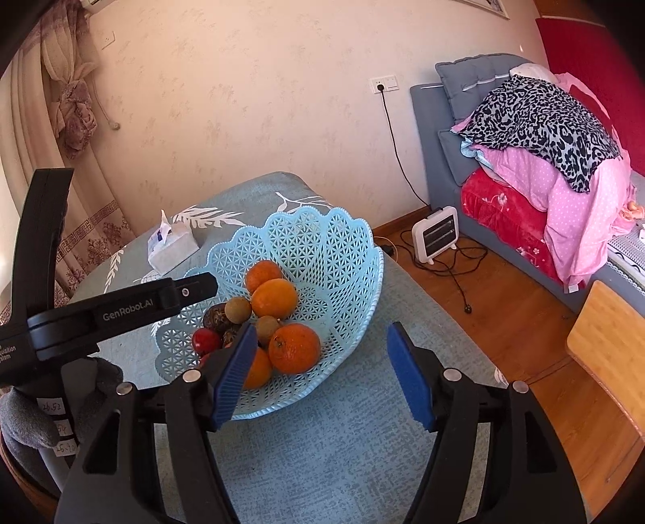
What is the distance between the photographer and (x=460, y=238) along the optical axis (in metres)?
1.296

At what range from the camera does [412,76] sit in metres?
1.073

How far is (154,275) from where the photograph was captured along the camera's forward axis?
15.56 inches

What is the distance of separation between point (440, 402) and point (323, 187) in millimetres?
1297

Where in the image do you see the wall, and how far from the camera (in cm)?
[250, 101], 95.0 cm

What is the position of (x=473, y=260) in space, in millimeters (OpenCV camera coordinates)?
(826, -20, 1149)

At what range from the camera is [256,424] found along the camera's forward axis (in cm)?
15.5

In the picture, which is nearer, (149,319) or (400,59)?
(149,319)

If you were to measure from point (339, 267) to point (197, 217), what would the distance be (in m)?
0.440

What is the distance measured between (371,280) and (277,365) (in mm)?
91

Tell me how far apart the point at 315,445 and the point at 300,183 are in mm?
491

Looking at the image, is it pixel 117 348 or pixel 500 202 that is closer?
pixel 117 348

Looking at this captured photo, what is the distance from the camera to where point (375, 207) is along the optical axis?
1.437 m

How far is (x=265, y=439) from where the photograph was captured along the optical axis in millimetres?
142

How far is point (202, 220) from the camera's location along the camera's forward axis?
51.6 cm

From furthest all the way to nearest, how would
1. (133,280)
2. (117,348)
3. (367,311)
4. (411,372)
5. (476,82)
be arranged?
(476,82) → (133,280) → (117,348) → (367,311) → (411,372)

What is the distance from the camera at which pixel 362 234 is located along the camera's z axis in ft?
0.646

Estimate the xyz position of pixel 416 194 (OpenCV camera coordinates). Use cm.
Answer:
(62.9, -45.5, 147.9)
